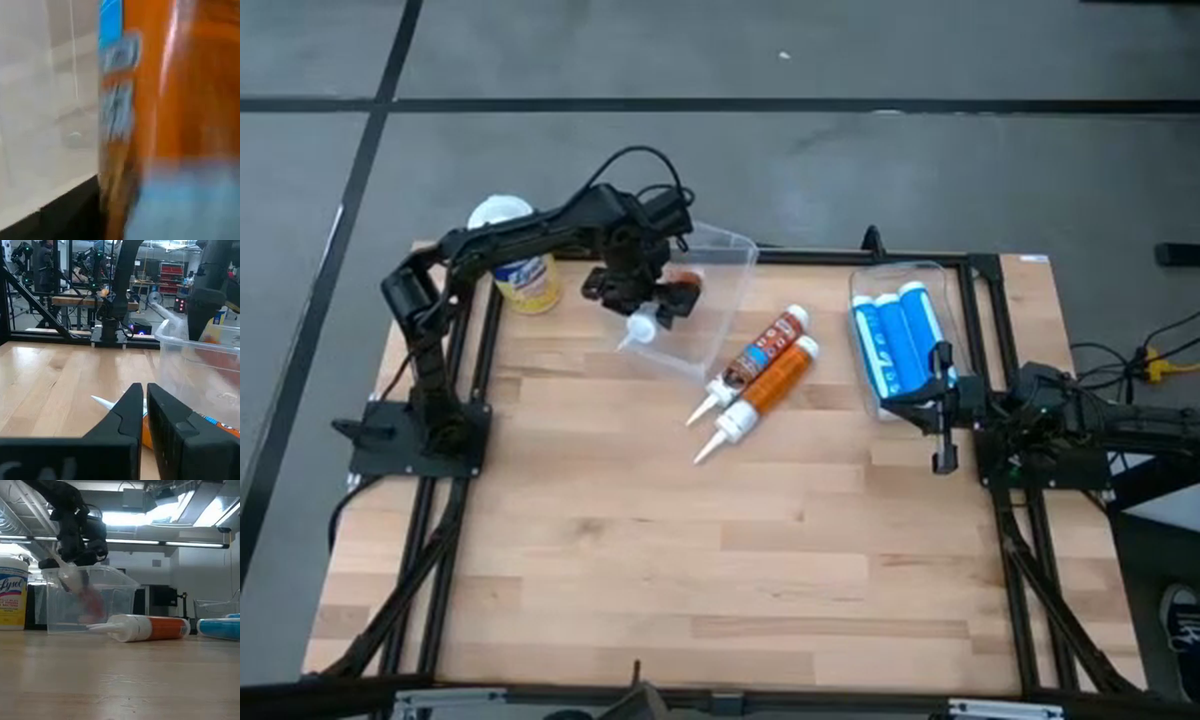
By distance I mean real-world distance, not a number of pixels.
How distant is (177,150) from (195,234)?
0.02m

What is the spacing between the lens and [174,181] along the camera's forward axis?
0.223 feet

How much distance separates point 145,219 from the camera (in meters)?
0.07

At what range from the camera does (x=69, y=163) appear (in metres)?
0.23

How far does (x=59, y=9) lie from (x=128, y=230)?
16.0cm

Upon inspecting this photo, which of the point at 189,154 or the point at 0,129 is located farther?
the point at 0,129

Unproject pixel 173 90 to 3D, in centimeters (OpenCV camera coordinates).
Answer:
(1.3, -0.7, 7.1)

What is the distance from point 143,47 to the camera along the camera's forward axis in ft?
0.25

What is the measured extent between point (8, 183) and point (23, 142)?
3.6cm

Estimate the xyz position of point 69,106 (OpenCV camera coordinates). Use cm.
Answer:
(-3.5, -0.9, 21.8)

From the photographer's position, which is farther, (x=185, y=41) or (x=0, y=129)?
(x=0, y=129)

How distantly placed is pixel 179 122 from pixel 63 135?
0.17 metres

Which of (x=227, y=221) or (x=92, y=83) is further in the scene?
(x=92, y=83)

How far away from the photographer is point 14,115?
0.21 meters

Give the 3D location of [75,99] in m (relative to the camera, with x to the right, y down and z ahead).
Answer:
(-0.031, -0.014, 0.217)

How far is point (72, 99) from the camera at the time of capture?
0.22m

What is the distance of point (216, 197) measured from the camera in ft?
0.22

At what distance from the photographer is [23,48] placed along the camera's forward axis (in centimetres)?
19.8

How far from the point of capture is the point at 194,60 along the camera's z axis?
0.232 ft

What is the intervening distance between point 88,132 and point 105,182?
0.488 ft
